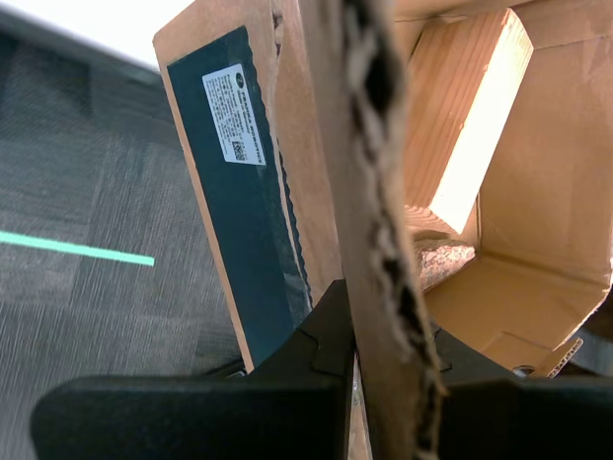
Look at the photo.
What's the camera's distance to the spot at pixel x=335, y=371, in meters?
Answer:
0.058 m from the camera.
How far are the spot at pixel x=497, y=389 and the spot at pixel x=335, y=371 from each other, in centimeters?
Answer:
Estimated: 2.6 cm.
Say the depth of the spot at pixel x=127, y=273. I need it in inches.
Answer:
That's 33.3 in.
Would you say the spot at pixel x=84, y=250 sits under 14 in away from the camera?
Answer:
no
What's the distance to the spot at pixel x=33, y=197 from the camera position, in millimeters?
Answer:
The camera is 753 mm from the spot at pixel x=33, y=197.
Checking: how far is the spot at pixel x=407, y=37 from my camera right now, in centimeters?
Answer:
It's 23.1 cm away.
